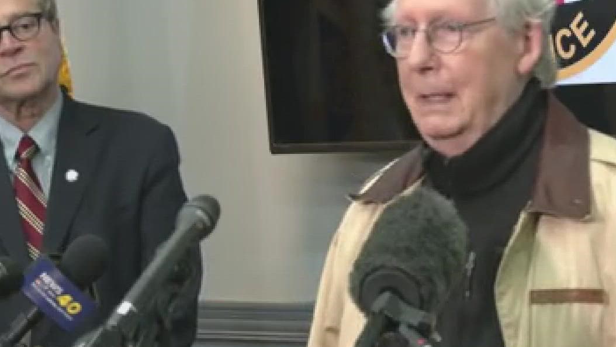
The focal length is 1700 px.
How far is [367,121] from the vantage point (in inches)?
182

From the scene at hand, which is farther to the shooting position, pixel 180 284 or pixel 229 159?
pixel 229 159

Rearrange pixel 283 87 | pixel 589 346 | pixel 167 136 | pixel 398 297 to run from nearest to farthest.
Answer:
pixel 398 297 → pixel 589 346 → pixel 167 136 → pixel 283 87

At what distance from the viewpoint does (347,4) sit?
463 cm

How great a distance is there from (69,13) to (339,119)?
3.60 ft

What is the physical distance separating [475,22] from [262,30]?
6.86 ft

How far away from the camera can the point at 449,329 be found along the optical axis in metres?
2.69

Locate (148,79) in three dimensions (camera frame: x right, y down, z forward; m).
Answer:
(-0.48, -0.28, 5.15)

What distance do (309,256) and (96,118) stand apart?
107cm

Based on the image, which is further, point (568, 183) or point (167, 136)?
point (167, 136)

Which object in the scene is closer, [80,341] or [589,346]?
[80,341]

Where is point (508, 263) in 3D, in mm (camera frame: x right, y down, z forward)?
(314, 141, 2652)

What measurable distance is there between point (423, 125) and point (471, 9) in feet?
0.66

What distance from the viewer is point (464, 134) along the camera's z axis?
2.74m

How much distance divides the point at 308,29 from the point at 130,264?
108 cm

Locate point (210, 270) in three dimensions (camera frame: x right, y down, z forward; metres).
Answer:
(-0.29, 0.29, 5.06)

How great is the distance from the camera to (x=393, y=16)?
2.78 meters

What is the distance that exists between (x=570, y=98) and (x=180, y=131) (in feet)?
4.32

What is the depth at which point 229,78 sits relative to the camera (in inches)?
197

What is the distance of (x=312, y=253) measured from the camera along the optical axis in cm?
486

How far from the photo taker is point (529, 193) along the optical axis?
2.74 m

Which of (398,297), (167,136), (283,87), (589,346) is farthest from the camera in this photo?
(283,87)

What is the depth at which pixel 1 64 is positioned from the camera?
12.8ft
